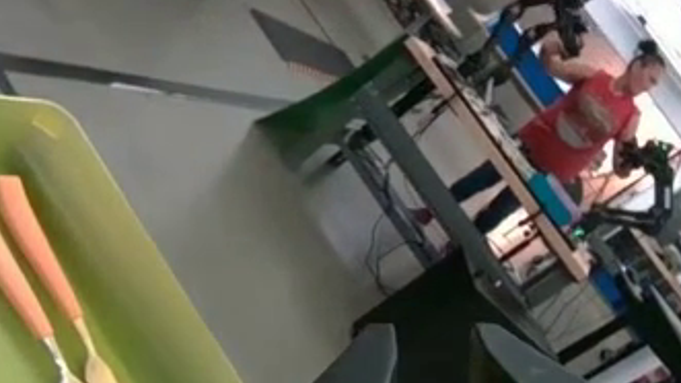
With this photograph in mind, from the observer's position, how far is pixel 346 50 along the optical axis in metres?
5.234

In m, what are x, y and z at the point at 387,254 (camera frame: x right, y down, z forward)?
(0.236, 0.309, 3.258)

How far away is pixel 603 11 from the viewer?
152.32 inches

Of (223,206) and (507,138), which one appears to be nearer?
(223,206)

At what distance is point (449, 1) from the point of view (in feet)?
16.273

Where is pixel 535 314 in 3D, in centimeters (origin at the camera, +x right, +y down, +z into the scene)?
(84.1, 52.5, 279.9)

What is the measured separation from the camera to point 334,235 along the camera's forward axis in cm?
307.8

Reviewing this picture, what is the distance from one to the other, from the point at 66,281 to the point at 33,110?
114mm

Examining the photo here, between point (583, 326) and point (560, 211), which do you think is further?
point (583, 326)

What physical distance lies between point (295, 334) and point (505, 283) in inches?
35.80

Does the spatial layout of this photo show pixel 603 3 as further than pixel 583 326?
Yes

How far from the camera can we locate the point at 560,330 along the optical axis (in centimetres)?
327.8

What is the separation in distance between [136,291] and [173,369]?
0.058 meters

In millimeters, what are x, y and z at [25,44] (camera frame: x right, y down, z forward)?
(-978, -455, 2190)

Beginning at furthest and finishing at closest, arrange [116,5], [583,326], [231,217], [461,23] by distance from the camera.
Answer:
[461,23], [583,326], [116,5], [231,217]

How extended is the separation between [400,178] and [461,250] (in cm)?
93.2

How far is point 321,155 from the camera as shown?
351.6 centimetres

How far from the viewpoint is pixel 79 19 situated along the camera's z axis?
2.526 m

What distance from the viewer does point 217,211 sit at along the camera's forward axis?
2445 mm

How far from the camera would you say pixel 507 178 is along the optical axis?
2823mm

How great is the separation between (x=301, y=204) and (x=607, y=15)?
2.202 metres

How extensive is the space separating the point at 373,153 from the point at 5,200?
2.961m

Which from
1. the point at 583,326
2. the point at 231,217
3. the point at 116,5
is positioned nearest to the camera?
the point at 231,217
